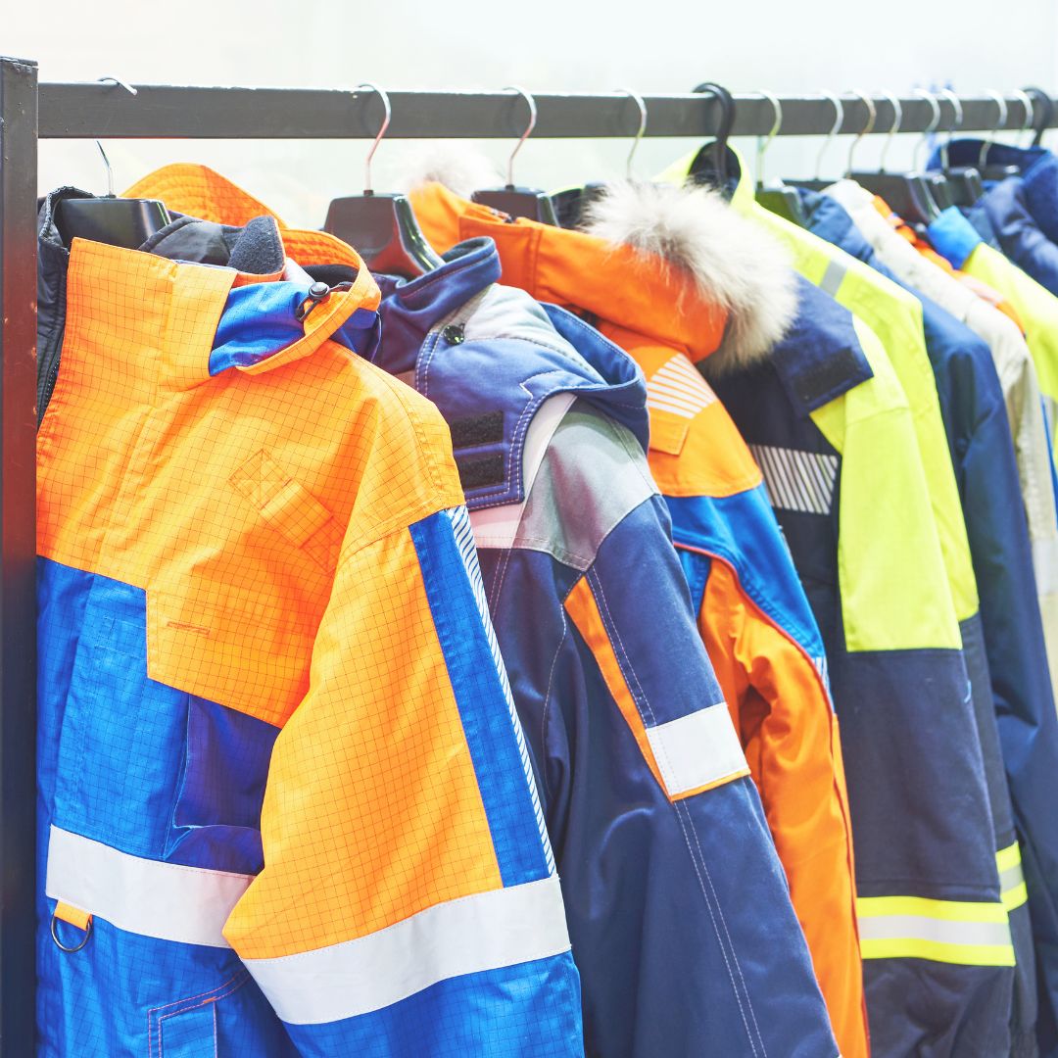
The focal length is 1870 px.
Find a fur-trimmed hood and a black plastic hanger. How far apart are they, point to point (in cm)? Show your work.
Fur-trimmed hood: pixel (676, 251), depth ~ 148.6 cm
Black plastic hanger: pixel (381, 221), depth ~ 145.4 cm
Difference across the image ~ 23.3 cm
Depth difference = 148.6 - 145.4 = 3.2 cm
Distance = sqrt(difference across the image**2 + depth difference**2) = sqrt(23.3**2 + 3.2**2) = 23.5 cm
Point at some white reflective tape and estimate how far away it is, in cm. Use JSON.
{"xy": [415, 952], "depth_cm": 116.8}
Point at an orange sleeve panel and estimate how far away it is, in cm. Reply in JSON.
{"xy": [368, 774], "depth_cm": 115.5}
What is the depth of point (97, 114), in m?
1.32
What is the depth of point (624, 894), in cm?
131.3
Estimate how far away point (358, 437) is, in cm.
119.7
